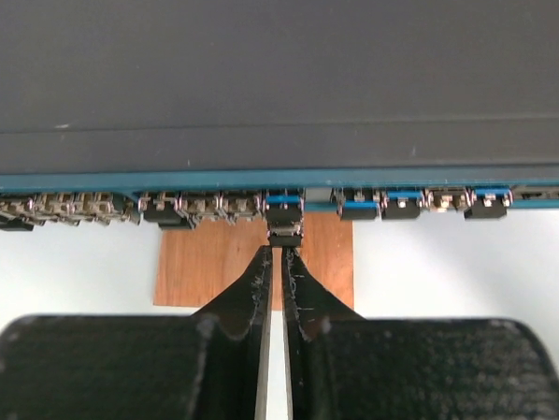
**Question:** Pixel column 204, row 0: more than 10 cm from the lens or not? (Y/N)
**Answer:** Y

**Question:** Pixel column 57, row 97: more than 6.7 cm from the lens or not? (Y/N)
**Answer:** Y

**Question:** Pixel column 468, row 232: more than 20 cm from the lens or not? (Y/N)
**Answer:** Y

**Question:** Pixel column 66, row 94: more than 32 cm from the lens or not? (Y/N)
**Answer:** N

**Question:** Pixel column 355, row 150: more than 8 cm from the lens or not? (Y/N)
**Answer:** Y

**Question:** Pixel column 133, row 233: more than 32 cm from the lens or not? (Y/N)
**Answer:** Y

